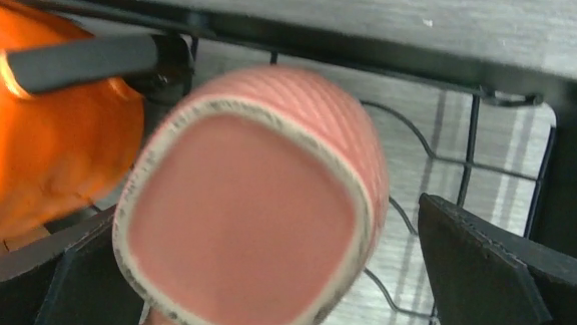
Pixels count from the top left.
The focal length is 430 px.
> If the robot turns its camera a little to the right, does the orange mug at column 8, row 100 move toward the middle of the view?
No.
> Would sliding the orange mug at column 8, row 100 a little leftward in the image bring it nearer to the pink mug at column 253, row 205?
No.
